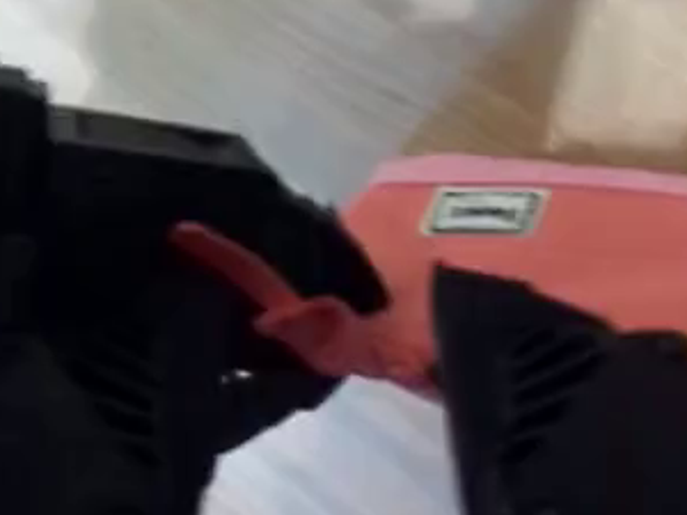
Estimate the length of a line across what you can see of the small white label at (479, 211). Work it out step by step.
Physical size ≈ 3.5 cm
Opposite edges: (429, 211), (541, 211)
Size in pixels = 541 - 429 = 112 px
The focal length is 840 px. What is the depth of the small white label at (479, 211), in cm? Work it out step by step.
Depth = focal length * physical size / size in pixels = 840 * 3.5 / 112 = 26.2 cm
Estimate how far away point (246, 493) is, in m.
0.405
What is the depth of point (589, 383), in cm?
13.8
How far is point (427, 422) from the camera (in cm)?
34.2
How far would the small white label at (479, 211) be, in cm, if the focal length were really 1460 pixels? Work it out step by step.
Depth = focal length * physical size / size in pixels = 1460 * 3.5 / 112 = 45.6 cm
